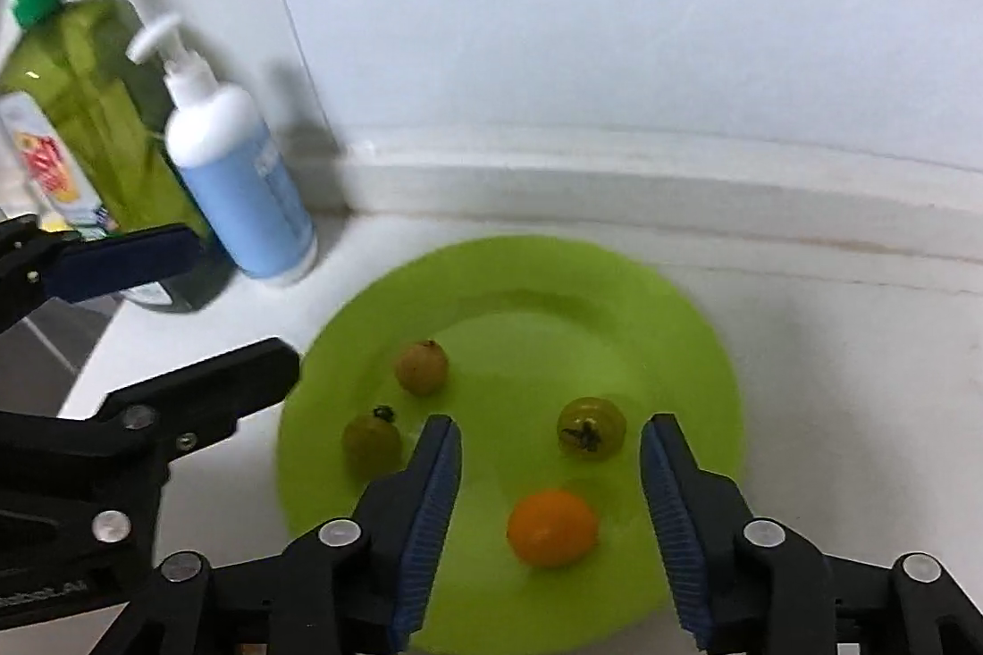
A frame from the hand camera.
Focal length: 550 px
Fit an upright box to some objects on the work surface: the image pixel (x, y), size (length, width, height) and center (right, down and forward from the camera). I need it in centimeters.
yellow fruit: [588, 428]; [2.6, 2.1, 3.1]; [4.4, 4.9, 23.6] cm
yellow fruit: [422, 369]; [2.5, 2.0, 2.6]; [-3.3, 2.5, 27.3] cm

